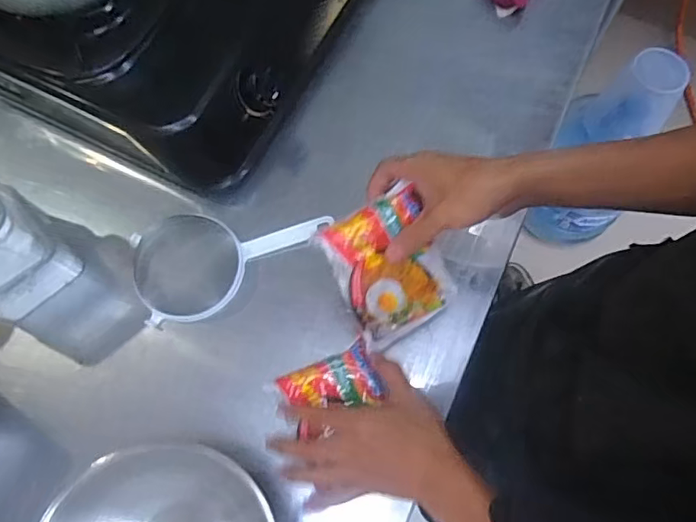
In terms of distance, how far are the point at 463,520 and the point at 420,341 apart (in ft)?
0.673

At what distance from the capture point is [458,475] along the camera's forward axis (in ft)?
1.349

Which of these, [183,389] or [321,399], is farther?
[183,389]

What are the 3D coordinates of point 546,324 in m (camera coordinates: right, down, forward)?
(0.180, 0.058, 0.485)

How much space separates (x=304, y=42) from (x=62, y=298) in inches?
19.64

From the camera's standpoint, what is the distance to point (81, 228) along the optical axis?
618 mm

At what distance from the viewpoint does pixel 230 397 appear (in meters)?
0.565

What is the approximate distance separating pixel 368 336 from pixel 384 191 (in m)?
0.140

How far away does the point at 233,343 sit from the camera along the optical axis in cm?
57.1

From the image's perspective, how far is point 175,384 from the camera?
0.572 metres

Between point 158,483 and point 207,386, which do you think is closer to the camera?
point 158,483

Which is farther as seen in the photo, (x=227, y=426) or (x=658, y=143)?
(x=227, y=426)

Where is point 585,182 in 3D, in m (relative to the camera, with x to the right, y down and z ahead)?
(0.185, -0.061, 0.414)

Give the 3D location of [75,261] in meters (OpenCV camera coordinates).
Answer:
(-0.286, 0.001, 0.601)

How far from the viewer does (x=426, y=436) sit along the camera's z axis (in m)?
0.446

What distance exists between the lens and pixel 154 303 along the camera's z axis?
57.6 centimetres

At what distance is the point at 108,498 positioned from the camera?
0.478 m

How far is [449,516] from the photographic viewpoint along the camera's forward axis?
412 mm

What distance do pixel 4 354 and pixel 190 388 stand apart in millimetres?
191

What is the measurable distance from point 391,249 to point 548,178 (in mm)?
140

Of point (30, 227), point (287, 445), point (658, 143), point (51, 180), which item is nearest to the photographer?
point (658, 143)

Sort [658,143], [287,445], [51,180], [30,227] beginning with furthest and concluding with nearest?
[51,180] > [30,227] > [287,445] > [658,143]

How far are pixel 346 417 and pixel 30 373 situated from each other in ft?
1.070
